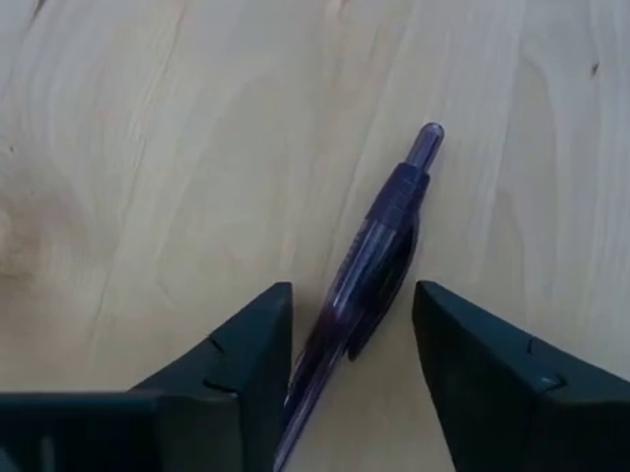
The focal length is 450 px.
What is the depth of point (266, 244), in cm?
11.9
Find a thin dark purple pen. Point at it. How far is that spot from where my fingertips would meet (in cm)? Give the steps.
Where the fingertips would meet: at (350, 308), depth ≈ 11.0 cm
Thin dark purple pen: at (367, 275), depth ≈ 10.8 cm
Ahead = object depth - fingertip depth = 10.8 - 11.0 = -0.2 cm
Right of the fingertips ≈ 0.4 cm
Down from the fingertips ≈ -0.8 cm
Straight-line distance = sqrt(ahead^2 + right^2 + down^2) = sqrt((-0.2)^2 + 0.4^2 + (-0.8)^2) = 0.9 cm
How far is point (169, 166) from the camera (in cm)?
12.4
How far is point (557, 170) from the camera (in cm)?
11.7
